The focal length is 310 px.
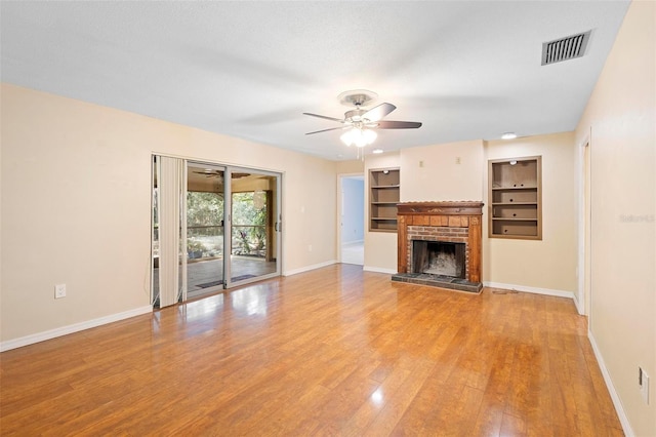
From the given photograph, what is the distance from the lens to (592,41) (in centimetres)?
216

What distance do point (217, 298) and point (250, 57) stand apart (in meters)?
3.39

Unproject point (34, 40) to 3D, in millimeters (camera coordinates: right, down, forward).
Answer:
(-2068, -1252, 2176)

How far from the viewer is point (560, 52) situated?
2.31 meters

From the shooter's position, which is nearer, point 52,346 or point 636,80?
point 636,80

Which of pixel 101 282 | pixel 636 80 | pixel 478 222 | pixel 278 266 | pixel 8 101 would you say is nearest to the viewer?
pixel 636 80

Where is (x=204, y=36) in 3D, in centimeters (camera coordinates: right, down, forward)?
(-85, -125, 212)

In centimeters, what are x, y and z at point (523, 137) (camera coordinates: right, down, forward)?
(313, -129, 495)

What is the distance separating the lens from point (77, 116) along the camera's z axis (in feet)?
10.9

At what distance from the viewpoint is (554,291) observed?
15.5 ft

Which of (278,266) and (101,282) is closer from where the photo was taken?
(101,282)

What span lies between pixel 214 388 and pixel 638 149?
3.05 meters

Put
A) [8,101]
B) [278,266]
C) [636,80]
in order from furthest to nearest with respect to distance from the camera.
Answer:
[278,266] > [8,101] > [636,80]

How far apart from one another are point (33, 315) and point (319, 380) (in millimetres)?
2916

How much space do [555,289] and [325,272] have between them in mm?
3903

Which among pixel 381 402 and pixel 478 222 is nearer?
pixel 381 402

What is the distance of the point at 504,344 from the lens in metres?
2.97

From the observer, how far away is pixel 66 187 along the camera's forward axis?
325cm

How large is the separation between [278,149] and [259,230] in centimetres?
156

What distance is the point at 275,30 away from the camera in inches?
80.4

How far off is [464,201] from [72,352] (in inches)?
214

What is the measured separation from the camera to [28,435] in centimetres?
177

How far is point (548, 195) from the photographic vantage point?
479 centimetres
